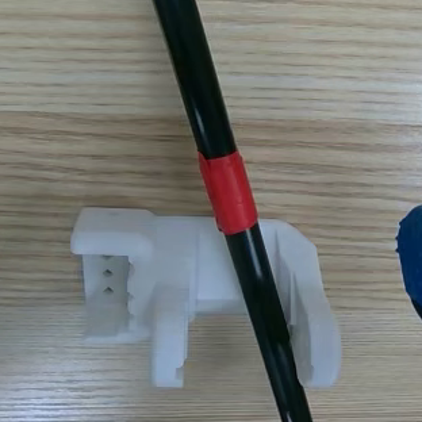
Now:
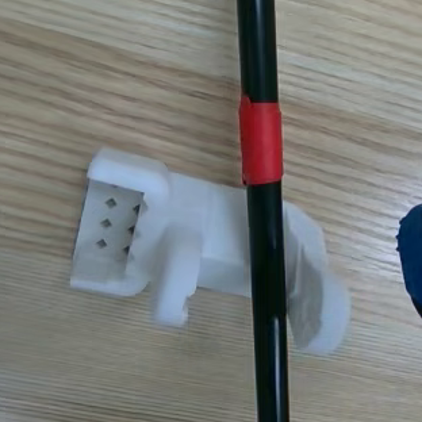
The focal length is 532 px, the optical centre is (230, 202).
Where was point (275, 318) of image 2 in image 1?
[280, 347]
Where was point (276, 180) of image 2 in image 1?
[252, 226]
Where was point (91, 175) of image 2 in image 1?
[73, 249]
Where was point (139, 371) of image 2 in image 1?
hidden
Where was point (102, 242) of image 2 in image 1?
[108, 290]
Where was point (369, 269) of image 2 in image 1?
[377, 262]
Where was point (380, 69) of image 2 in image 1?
[348, 71]
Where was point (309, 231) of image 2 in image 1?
[300, 254]
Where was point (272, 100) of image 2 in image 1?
[230, 151]
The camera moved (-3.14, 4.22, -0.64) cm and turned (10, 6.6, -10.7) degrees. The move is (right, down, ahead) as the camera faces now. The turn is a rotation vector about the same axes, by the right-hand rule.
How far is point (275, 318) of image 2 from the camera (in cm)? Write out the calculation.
In image 1: (280, 347)
Lens distortion: small
Corrected for the turn = (280, 347) rotated by (-10, -6.6, 10.7) degrees = (181, 454)
Parallax in y = 454 - 318 = 136 px
Pixels from centre = 454 - 202 = 252 px
Depth = (focal length * move down - pixels from centre * move ahead) / parallax = (532 * 4.22 - 252 * (-0.64)) / 136 = (2245.04 - (-161.28)) / 136 = 2406.32 / 136 = 17.7 cm
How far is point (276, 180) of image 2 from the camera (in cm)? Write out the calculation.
In image 1: (252, 226)
Lens distortion: small
Corrected for the turn = (252, 226) rotated by (-10, -6.6, 10.7) degrees = (177, 318)
Parallax in y = 318 - 180 = 138 px
Pixels from centre = 318 - 202 = 116 px
Depth = (focal length * move down - pixels from centre * move ahead) / parallax = (532 * 4.22 - 116 * (-0.64)) / 138 = (2245.04 - (-74.24)) / 138 = 2319.28 / 138 = 16.8 cm
